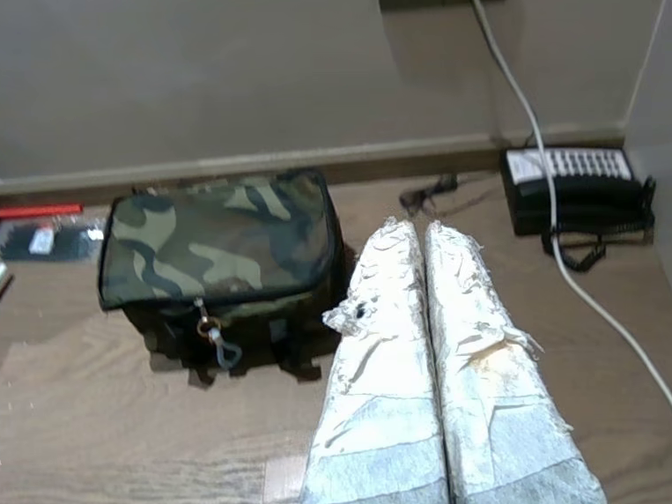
Ranking pixel [111, 143] and pixel [624, 283] by distance from the camera, which comes out farther? Answer in a sentence.
Pixel [111, 143] is the farther one.
What is the depth value of pixel [192, 232]? Tell me briefly.
About 30.7 inches.
I'd like to know the distance between pixel [178, 233] and pixel [155, 48]. Tell me briefly.
11.2 inches
From the camera, how far is pixel [645, 239]? Answer in a sentence.
Its depth is about 33.8 inches.
Distance of pixel [155, 48] from the lens? Answer in a sentence.
It's roughly 33.5 inches from the lens.
What's the distance to pixel [587, 93] from the camera position? Answer in a sentence.
The camera is 35.2 inches from pixel [587, 93].
